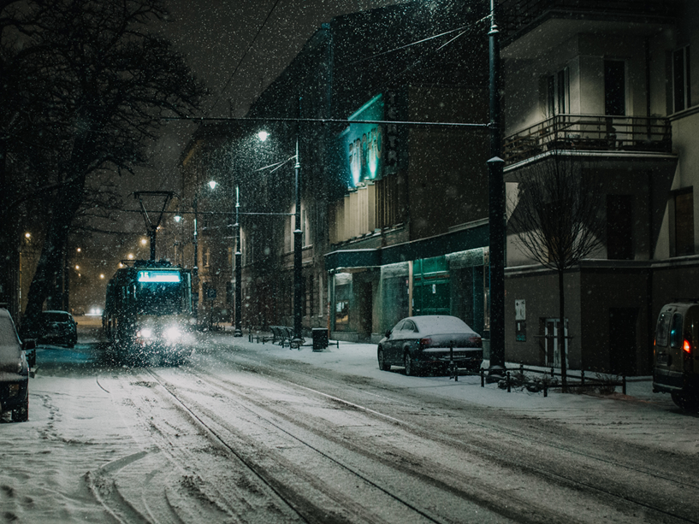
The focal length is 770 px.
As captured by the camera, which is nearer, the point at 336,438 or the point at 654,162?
the point at 336,438

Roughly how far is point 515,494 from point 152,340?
18.7m

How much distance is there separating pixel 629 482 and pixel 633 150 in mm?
15021

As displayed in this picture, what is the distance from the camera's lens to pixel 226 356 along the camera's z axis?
92.7 feet

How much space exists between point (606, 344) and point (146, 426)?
14.2 m

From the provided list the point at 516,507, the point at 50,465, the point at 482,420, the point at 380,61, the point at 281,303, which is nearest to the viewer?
the point at 516,507

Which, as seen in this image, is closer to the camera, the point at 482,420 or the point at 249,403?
the point at 482,420

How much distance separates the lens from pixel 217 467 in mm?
8153

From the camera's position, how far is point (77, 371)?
69.2 ft

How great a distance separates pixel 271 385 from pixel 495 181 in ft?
22.4

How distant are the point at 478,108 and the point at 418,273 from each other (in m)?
7.65

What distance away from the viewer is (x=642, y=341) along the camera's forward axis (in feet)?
69.8

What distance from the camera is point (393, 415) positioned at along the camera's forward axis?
12.3 metres

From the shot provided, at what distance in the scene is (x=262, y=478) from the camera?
758cm

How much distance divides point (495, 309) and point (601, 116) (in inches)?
271

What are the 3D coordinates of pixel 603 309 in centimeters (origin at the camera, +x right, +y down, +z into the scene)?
(698, 129, 2119)

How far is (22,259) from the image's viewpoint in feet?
190

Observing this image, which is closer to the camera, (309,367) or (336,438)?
(336,438)

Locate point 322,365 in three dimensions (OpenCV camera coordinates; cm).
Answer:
(-84, 327, 2424)

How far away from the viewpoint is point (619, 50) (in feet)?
71.4

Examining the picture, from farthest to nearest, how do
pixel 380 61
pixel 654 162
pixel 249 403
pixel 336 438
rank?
pixel 380 61, pixel 654 162, pixel 249 403, pixel 336 438

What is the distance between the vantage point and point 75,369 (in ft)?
71.3

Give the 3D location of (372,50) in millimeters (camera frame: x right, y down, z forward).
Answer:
(1289, -11809, 42897)
